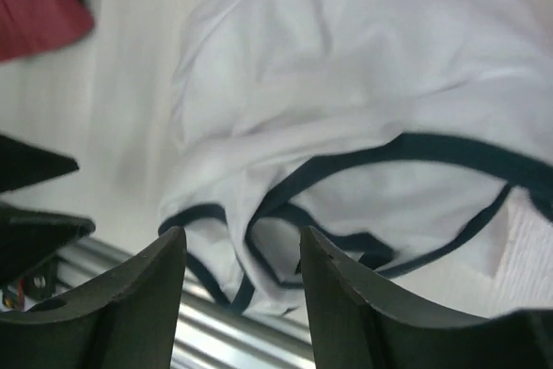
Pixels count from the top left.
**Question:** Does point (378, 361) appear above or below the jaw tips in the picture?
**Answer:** below

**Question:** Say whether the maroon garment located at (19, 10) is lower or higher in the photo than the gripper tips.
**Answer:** higher

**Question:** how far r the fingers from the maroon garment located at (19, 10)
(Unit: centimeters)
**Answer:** 38.4

